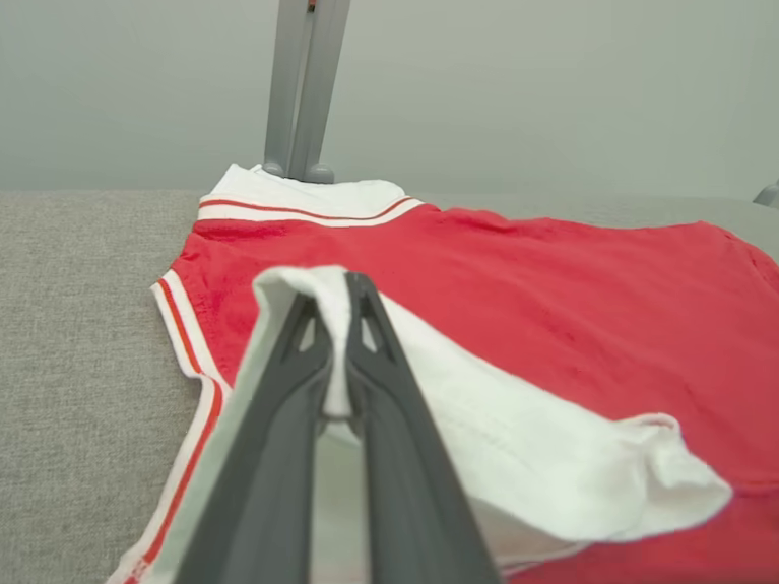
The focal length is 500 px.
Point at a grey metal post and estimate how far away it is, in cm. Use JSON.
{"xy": [312, 36], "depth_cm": 56.8}
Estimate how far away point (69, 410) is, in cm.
19.0
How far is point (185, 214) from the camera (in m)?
0.314
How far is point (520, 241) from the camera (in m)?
0.330
